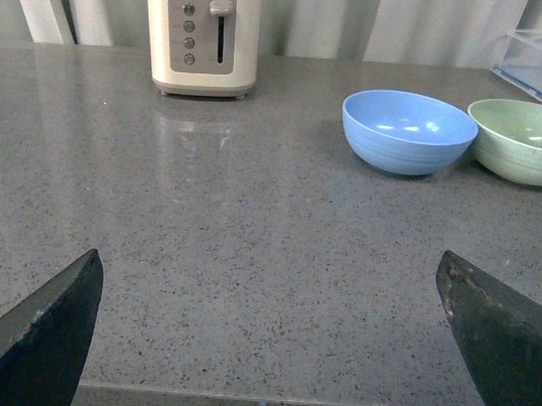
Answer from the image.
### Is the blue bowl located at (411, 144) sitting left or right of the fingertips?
right

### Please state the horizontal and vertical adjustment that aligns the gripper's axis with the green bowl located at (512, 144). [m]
right by 0.266 m; down by 0.093 m

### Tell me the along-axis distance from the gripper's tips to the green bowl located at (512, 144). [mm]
273 mm

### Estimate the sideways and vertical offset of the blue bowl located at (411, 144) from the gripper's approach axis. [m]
right by 0.157 m; down by 0.084 m

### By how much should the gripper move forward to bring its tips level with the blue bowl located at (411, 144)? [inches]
9.9 in

